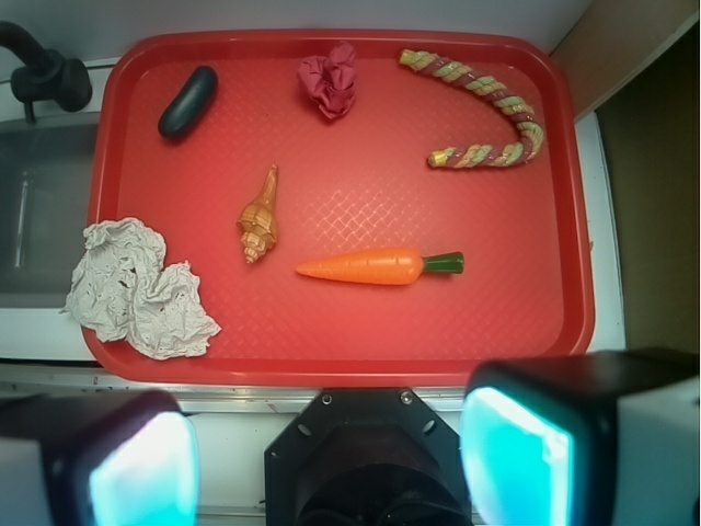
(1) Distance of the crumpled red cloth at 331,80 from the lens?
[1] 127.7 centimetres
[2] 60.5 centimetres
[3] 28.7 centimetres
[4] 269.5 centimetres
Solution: 3
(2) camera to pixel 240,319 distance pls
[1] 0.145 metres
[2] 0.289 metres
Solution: 2
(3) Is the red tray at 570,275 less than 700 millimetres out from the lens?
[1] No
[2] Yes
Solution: 2
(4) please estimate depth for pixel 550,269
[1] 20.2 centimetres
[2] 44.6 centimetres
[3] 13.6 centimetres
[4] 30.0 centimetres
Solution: 4
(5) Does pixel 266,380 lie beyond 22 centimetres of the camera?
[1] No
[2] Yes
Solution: 2
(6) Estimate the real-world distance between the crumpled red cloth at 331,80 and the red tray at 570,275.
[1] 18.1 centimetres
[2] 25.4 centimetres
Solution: 2
